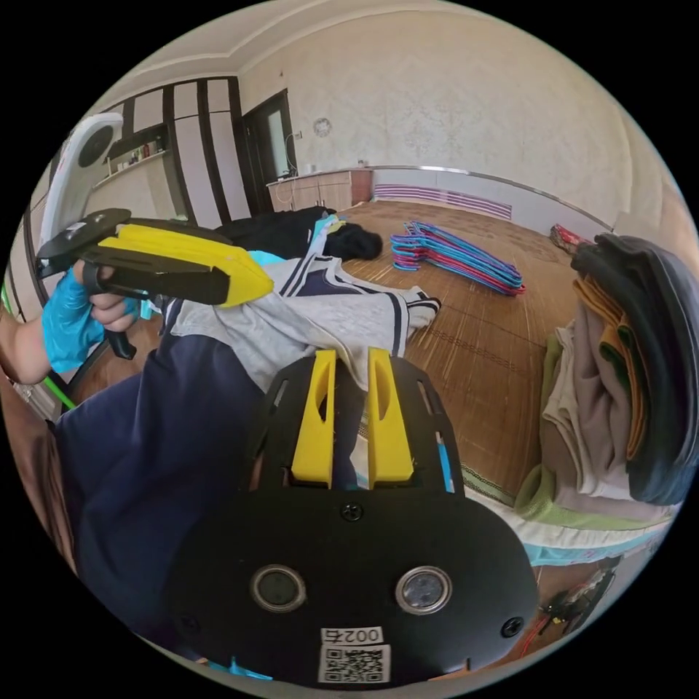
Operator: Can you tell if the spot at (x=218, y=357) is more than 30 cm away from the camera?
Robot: yes
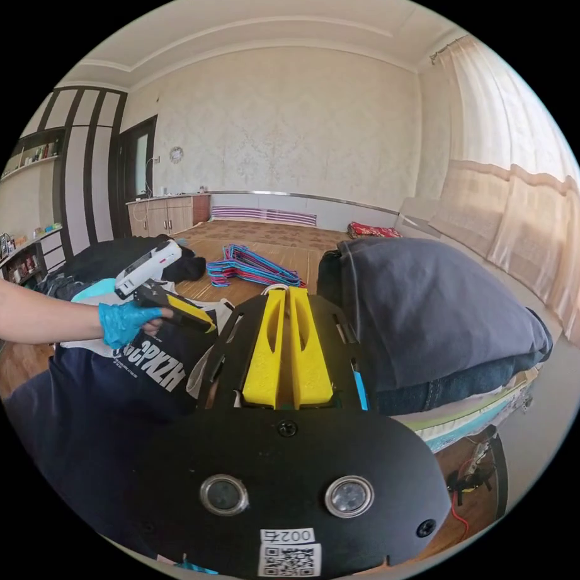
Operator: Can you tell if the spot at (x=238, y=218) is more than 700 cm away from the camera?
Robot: no
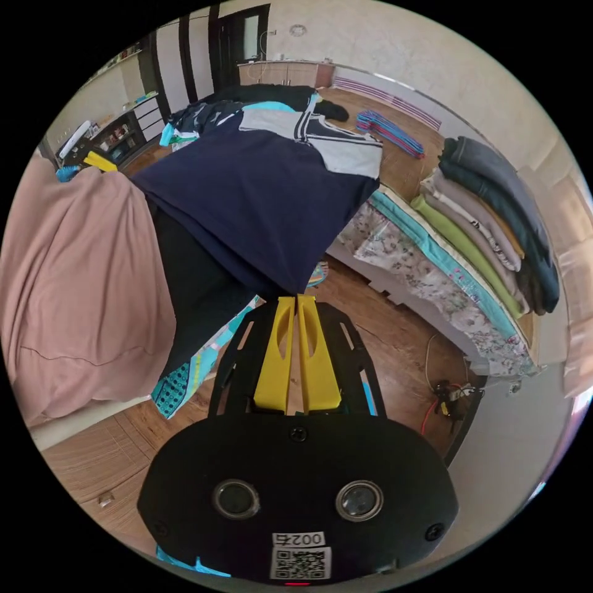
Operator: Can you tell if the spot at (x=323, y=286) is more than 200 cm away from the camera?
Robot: no
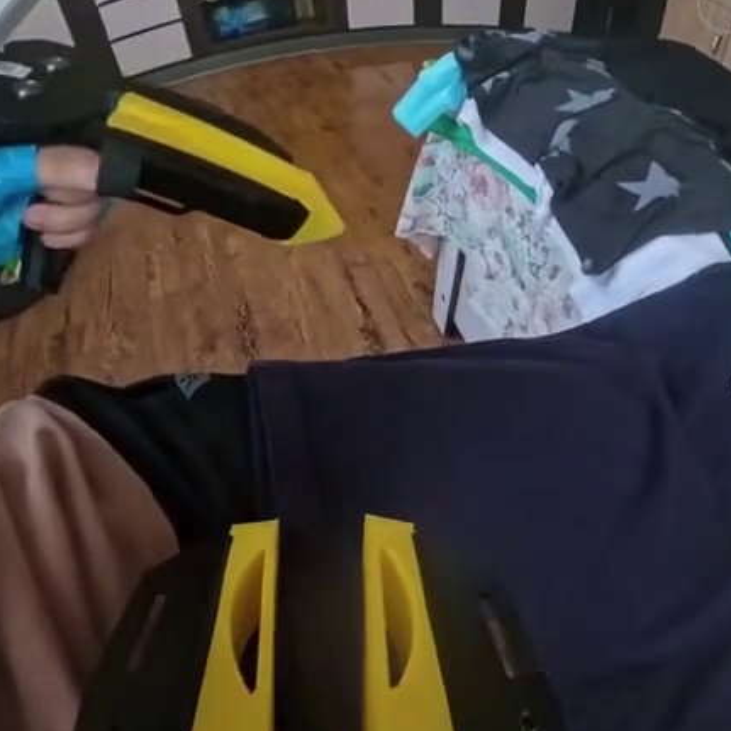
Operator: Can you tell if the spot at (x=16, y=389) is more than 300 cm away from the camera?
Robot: no
